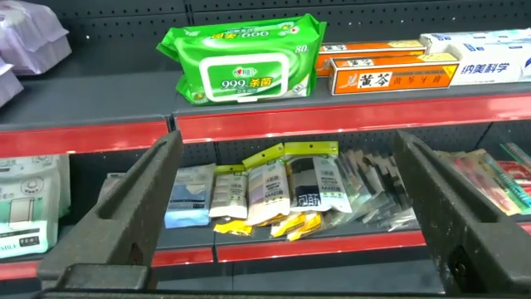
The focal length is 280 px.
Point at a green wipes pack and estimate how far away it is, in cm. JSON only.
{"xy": [241, 67], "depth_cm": 35.1}
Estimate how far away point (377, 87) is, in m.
0.418
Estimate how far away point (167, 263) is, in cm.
70.4
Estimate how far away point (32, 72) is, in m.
0.477
